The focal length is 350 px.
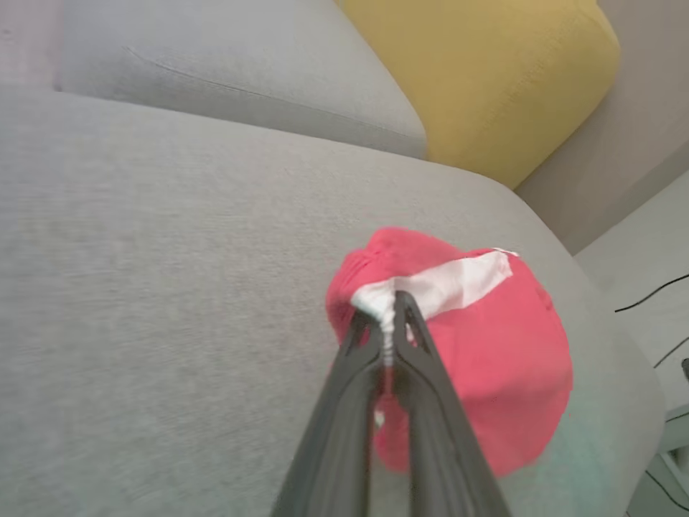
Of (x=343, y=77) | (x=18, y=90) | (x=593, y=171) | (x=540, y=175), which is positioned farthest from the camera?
(x=540, y=175)

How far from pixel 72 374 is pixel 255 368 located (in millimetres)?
80

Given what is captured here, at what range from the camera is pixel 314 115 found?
55.7 cm

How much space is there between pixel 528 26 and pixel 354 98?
345mm

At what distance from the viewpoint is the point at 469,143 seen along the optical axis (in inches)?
28.44

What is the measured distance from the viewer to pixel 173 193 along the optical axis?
256 millimetres

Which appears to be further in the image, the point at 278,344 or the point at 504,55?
the point at 504,55

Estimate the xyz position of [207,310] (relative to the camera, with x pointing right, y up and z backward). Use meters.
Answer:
(-0.077, -0.030, -0.208)

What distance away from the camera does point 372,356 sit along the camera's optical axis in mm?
79

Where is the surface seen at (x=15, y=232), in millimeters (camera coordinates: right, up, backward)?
(-168, 13, -193)

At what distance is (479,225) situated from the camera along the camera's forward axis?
17.61 inches

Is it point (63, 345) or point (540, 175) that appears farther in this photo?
point (540, 175)

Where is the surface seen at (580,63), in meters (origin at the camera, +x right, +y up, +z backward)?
(0.448, 0.375, -0.625)

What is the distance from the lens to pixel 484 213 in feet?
1.61

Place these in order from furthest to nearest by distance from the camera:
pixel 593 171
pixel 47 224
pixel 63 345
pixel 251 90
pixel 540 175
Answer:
pixel 540 175, pixel 593 171, pixel 251 90, pixel 47 224, pixel 63 345

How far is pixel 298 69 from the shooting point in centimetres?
56.1

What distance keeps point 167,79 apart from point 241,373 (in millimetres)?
404

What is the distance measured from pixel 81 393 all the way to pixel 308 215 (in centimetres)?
19.0

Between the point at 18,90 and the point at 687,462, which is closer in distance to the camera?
the point at 18,90

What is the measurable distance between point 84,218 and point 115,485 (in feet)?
0.48

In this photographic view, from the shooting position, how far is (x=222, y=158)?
0.31 metres

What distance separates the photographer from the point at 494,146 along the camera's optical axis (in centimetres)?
72.4

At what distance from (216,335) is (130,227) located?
8.6 cm
